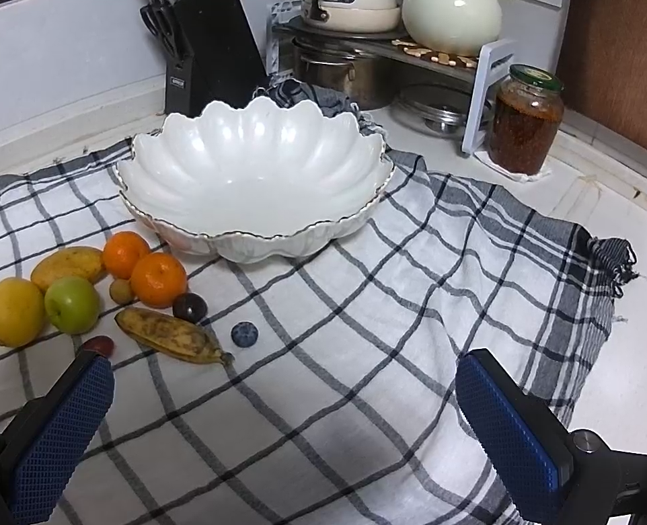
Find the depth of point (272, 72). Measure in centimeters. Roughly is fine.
Approx. 70 cm.
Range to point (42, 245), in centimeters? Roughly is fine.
Approx. 38 cm.
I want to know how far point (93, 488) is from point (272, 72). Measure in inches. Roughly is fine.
Approx. 28 in.
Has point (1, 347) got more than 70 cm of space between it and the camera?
No.
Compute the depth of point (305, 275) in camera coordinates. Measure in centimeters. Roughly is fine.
Approx. 38 cm.
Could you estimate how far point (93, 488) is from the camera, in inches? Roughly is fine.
Approx. 8 in.
